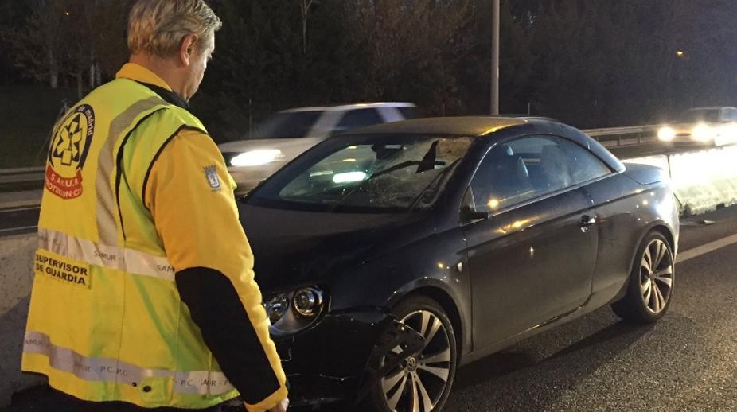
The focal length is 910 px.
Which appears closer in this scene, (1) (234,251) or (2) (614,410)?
(1) (234,251)

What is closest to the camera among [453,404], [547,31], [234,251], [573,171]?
[234,251]

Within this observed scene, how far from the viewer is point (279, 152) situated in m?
14.0

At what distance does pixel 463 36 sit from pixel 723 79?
21.6m

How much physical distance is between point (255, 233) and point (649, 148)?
2732 cm

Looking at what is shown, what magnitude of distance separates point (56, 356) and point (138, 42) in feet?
2.51

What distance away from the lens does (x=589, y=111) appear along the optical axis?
42.6 m

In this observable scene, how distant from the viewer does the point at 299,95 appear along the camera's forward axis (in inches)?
1265

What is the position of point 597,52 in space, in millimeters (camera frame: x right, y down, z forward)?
(10698, -7196, 42931)

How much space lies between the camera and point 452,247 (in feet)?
15.7

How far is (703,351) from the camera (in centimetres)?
582

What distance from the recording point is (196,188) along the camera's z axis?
1.94 meters

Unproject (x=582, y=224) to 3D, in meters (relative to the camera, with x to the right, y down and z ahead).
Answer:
(1.34, 0.12, 5.74)

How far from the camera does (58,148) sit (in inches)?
85.0

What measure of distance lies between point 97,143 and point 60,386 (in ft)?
1.90

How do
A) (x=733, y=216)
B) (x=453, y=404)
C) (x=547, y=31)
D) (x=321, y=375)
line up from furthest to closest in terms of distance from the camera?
(x=547, y=31), (x=733, y=216), (x=453, y=404), (x=321, y=375)

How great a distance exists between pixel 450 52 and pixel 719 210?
2450 cm

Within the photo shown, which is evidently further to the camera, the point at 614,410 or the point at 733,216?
the point at 733,216

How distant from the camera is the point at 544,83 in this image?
40488mm

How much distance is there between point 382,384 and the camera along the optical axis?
4.37 meters

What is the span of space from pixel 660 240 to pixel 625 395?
1979mm

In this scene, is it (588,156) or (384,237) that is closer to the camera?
(384,237)

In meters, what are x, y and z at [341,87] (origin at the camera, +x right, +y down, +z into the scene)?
(-0.94, -4.19, 32.24)
